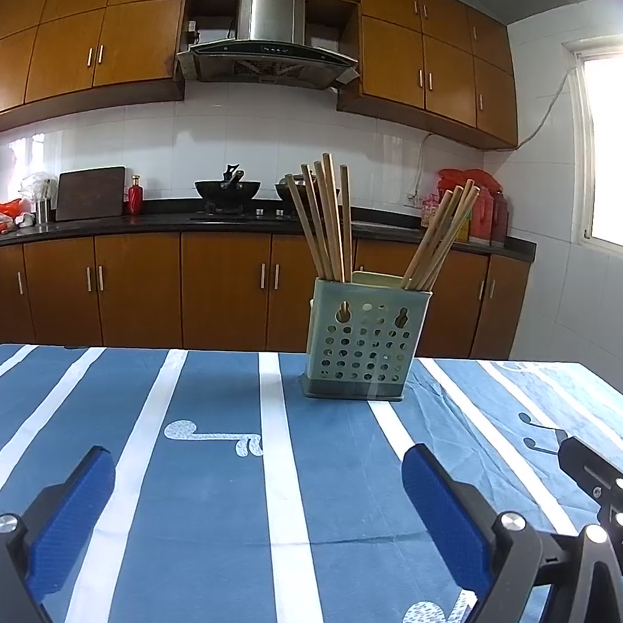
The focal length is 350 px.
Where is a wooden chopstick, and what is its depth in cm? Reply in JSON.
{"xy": [319, 265], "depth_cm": 34.9}
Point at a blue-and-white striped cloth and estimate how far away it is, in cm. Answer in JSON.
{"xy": [259, 553], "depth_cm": 22.1}
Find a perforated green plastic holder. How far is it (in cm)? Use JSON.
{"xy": [366, 324], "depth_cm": 37.5}
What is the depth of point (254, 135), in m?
1.725
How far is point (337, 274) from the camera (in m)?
0.349
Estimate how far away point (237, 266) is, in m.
1.468
